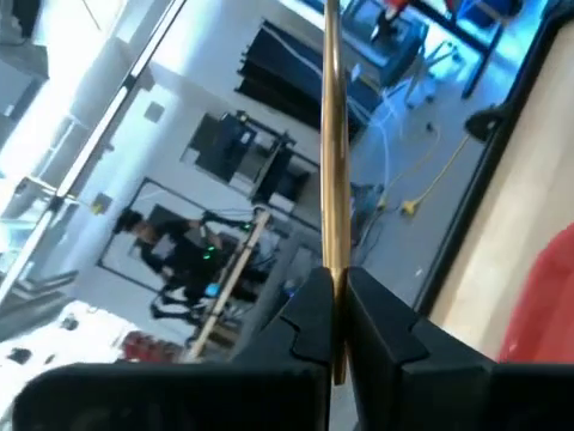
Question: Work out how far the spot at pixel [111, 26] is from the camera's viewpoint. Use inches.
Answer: Depth: 142.7 in.

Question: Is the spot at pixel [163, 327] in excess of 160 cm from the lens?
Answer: yes

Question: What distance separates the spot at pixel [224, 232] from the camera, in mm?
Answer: The camera is 3485 mm from the spot at pixel [224, 232].

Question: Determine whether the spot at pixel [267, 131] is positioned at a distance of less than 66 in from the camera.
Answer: no

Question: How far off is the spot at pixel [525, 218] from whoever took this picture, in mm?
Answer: It's roughly 415 mm from the lens.

